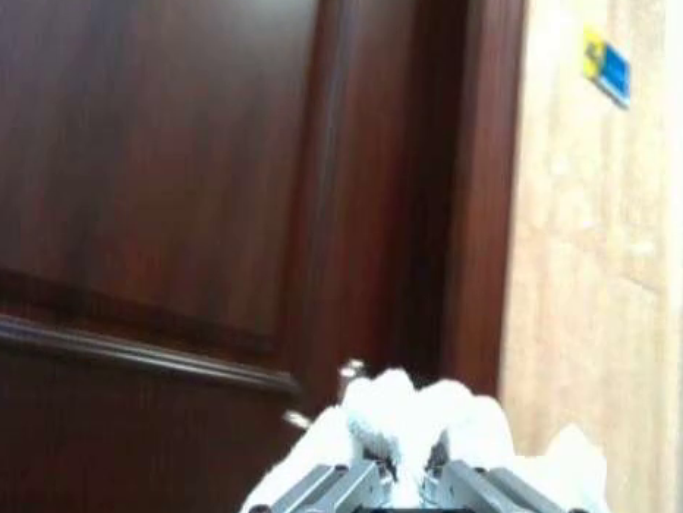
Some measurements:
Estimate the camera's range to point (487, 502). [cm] 13.1 cm
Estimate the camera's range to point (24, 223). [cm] 44.3 cm
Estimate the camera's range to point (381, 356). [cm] 58.4 cm
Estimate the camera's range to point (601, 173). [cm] 69.4 cm
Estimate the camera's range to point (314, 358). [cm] 54.7 cm
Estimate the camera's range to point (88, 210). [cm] 46.6 cm
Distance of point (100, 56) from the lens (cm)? 48.6 cm
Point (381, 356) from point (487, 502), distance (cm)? 45.5 cm
